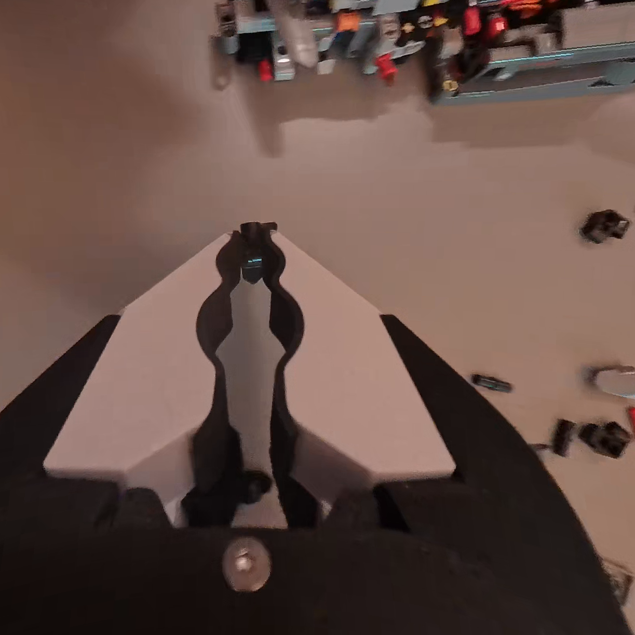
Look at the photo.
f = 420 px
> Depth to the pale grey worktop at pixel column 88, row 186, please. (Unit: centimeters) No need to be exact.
around 16 cm
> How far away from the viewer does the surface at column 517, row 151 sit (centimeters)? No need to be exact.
around 21 cm
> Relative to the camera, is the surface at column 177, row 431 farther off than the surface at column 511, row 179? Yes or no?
no
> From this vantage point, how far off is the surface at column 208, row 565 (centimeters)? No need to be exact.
around 5 cm
